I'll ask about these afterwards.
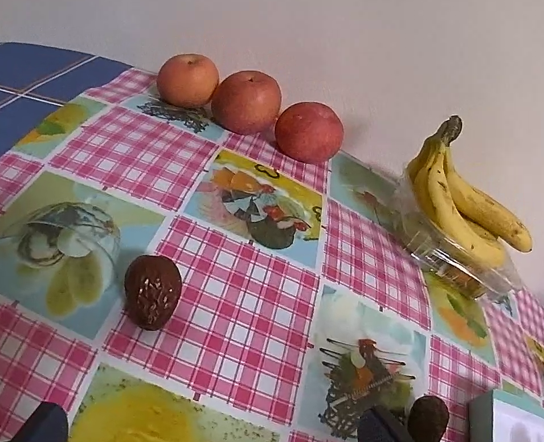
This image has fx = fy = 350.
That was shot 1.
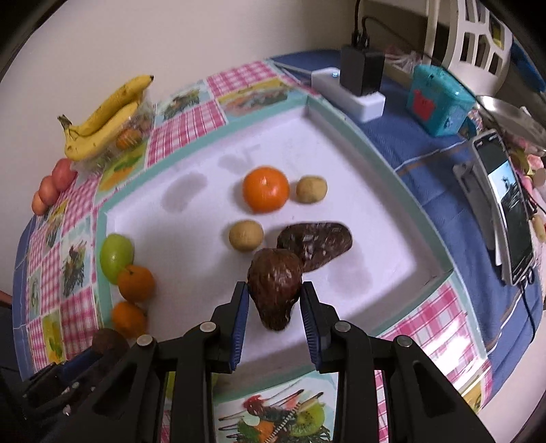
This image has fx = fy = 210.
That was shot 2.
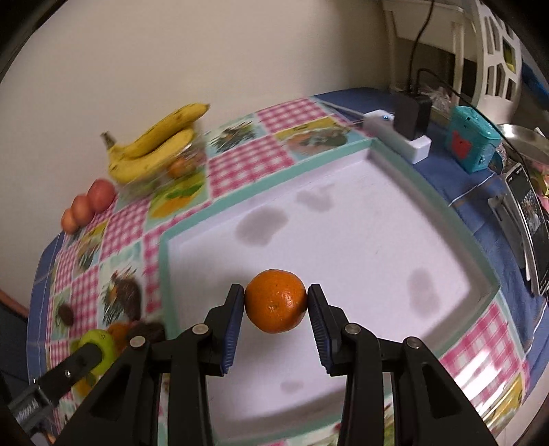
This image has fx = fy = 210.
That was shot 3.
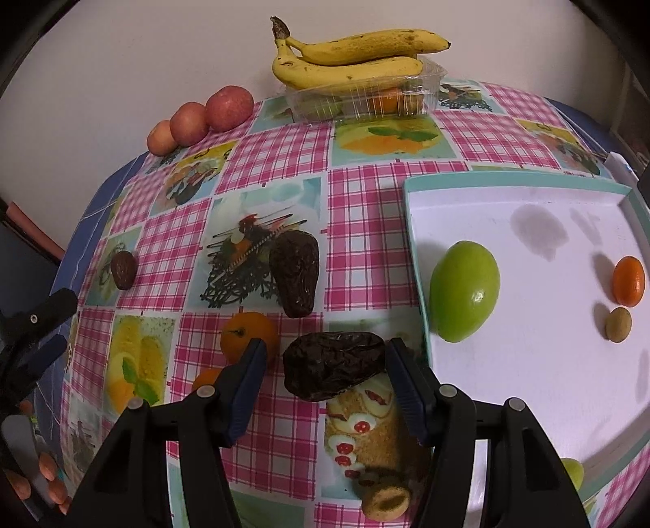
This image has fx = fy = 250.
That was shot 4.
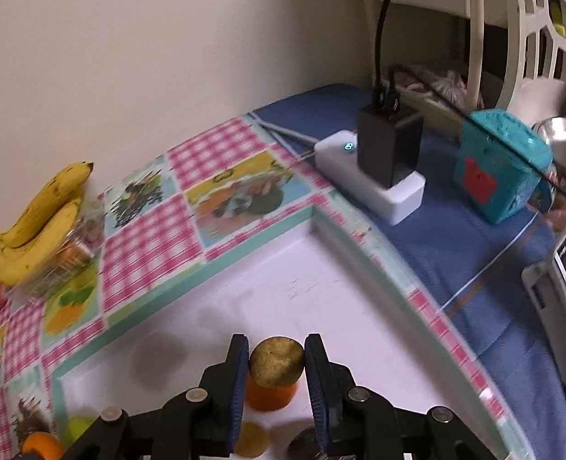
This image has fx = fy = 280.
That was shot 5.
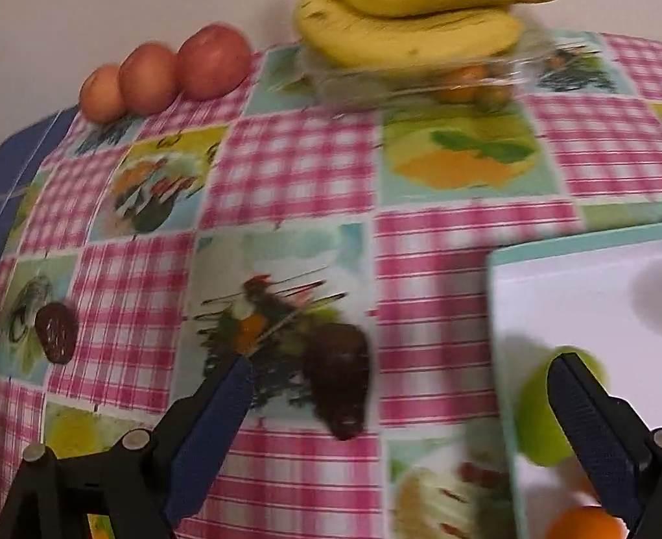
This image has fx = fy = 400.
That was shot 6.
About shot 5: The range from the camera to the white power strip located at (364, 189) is 24 centimetres.
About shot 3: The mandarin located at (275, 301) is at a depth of 10 centimetres.
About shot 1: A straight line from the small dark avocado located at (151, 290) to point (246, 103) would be 25 centimetres long.
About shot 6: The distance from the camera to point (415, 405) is 18 centimetres.
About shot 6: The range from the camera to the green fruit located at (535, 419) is 14 centimetres.
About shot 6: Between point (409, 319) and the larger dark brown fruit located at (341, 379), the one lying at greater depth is point (409, 319).
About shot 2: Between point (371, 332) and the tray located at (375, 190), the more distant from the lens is the tray located at (375, 190).
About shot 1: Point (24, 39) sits 42 centimetres from the camera.
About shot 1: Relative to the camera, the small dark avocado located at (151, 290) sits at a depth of 18 centimetres.
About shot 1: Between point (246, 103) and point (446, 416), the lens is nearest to point (446, 416).
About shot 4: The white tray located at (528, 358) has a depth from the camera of 11 centimetres.
